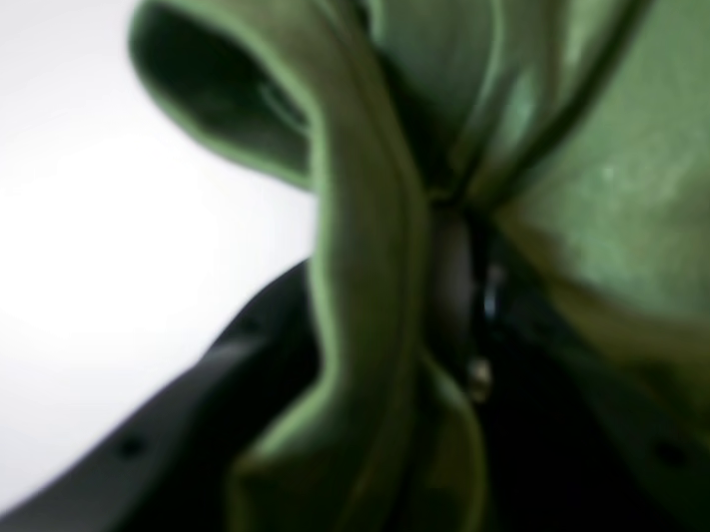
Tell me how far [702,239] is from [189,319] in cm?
10.7

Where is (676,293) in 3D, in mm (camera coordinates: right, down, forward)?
(60, 5, 96)

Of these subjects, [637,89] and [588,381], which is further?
[637,89]

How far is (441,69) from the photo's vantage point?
0.098m

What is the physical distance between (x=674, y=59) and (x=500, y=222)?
0.044 m

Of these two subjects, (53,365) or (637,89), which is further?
(53,365)

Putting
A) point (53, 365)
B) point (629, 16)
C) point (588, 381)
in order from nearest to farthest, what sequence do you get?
point (588, 381), point (629, 16), point (53, 365)

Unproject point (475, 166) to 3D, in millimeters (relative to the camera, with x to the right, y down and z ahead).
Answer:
(23, -19, 104)

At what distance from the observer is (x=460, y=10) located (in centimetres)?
9.8

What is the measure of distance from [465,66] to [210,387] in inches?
2.79

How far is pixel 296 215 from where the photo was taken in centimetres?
12.2

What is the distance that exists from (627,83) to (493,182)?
0.102ft

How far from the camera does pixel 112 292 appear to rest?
12.8 cm

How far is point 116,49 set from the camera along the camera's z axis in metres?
0.124

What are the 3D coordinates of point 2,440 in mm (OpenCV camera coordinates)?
(-84, 42, 135)

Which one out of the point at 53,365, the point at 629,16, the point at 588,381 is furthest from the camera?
the point at 53,365

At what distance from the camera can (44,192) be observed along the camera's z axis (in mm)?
128

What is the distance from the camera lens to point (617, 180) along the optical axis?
9.9cm

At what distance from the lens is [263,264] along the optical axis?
12.3cm

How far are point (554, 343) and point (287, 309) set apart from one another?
0.044 metres

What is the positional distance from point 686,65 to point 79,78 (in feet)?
0.412

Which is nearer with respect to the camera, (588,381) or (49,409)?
(588,381)

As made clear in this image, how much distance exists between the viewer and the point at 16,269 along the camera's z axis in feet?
0.429
